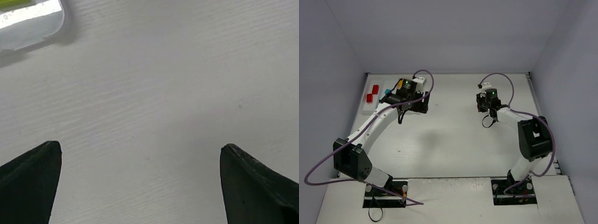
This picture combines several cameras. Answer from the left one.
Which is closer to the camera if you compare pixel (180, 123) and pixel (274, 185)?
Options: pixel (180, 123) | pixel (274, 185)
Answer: pixel (274, 185)
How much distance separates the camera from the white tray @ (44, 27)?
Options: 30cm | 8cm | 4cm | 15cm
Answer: 30cm
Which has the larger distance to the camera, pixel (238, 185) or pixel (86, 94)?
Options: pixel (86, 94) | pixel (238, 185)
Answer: pixel (86, 94)
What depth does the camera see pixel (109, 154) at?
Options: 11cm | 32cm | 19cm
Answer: 32cm
